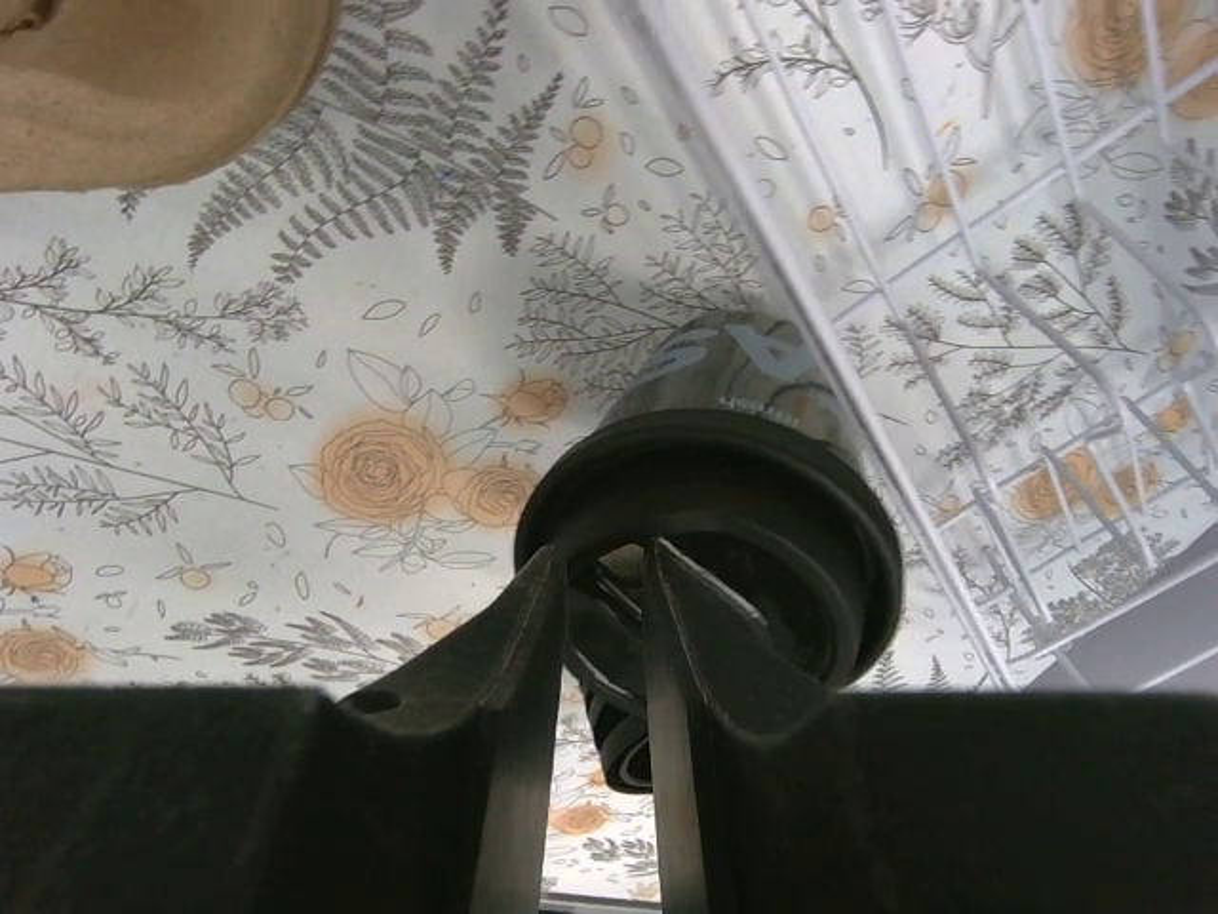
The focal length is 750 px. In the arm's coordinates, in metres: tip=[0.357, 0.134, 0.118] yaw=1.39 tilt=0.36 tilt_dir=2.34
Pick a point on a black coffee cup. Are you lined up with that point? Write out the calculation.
Black coffee cup: pixel (726, 456)
Where the gripper would land: (600, 555)
Gap right in the picture: about 0.025 m
Gap up in the picture: about 0.020 m
Picture right, in the arm's axes = (cos(yaw), sin(yaw)) = (cos(1.39), sin(1.39)) = (0.180, 0.984)
Picture up, in the arm's axes = (-sin(yaw), cos(yaw)) = (-0.984, 0.180)
Move = gap right * picture right + gap up * picture up = 0.025 * (0.180, 0.984) + 0.020 * (-0.984, 0.180) = (-0.015, 0.028) m
New position = tip + move = (0.357, 0.134) + (-0.015, 0.028) = (0.342, 0.162) m
Distance to move = sqrt((-0.015)^2 + 0.028^2) = 0.032 m
Lined up (within 0.02 m)? 0.032 >= 0.02, so no
